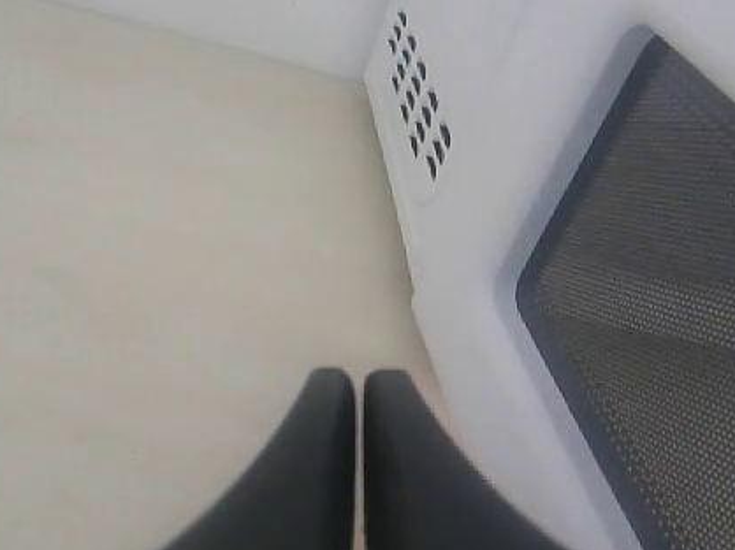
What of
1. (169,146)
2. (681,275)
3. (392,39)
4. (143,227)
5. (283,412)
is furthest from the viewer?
(392,39)

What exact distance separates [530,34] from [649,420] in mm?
174

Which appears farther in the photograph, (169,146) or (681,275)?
(169,146)

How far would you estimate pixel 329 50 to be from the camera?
61.6cm

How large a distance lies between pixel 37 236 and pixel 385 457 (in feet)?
1.123

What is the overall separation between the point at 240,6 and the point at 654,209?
0.391 metres

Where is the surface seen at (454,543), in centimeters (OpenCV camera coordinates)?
(0.7, 2.2, 7.2)

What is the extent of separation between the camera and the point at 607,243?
31.2 centimetres

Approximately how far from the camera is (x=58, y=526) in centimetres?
28.4

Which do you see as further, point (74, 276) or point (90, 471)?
point (74, 276)

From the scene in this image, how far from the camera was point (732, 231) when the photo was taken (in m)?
0.253

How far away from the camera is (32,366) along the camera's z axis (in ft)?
1.093

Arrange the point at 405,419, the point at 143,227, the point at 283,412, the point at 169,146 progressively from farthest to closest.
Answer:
the point at 169,146 > the point at 143,227 > the point at 283,412 > the point at 405,419

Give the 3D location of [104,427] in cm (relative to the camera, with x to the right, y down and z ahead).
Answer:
(-9.6, 5.6, 32.1)

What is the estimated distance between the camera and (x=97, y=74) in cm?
53.4

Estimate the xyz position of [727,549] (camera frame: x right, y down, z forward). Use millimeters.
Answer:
(98, 75, 243)

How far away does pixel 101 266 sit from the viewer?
392 mm

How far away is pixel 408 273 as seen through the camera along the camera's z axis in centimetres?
46.7

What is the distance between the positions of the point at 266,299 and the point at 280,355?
0.038 metres

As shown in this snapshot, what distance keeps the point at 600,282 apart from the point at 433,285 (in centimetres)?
12.0

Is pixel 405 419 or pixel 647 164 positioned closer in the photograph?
pixel 405 419

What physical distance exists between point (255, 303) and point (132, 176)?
11.0 cm

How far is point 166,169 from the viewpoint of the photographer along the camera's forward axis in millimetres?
472
